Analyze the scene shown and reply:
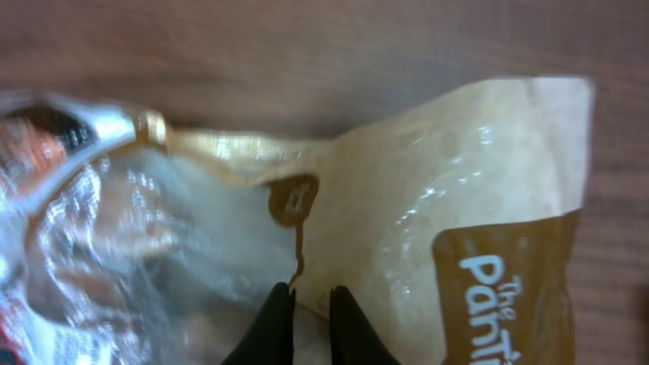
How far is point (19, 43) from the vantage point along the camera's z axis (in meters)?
0.139

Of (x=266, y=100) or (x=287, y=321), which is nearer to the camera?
(x=287, y=321)

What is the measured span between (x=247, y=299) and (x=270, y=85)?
3.25 inches

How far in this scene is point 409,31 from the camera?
0.127 meters

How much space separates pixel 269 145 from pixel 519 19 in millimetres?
107

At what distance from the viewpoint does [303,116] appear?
132 millimetres

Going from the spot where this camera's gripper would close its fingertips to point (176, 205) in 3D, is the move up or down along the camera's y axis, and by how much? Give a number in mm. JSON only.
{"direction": "up", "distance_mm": 26}

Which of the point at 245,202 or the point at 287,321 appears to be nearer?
the point at 287,321

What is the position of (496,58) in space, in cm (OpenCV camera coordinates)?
(6.7, -4.7, 12.6)

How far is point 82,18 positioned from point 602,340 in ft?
0.811

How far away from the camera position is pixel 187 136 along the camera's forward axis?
12.7 centimetres

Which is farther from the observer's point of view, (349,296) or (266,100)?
(266,100)

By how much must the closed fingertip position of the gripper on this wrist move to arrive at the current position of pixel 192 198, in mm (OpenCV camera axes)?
(-48, -28, 27)

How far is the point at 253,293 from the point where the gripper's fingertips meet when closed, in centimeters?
3.5

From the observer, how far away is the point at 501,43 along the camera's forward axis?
0.125m

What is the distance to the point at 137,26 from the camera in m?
0.135

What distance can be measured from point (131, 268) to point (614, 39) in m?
0.197

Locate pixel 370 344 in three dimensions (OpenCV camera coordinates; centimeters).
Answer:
(0.9, 3.1, 6.2)

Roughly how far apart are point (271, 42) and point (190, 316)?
110mm

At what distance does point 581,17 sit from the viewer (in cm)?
12.3

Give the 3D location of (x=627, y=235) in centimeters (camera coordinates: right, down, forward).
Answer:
(11.7, 2.1, 12.5)

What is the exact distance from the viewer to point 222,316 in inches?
4.76

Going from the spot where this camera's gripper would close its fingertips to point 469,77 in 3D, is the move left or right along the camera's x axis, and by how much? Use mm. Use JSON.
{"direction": "right", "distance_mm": 57}

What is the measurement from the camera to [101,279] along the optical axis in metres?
0.118
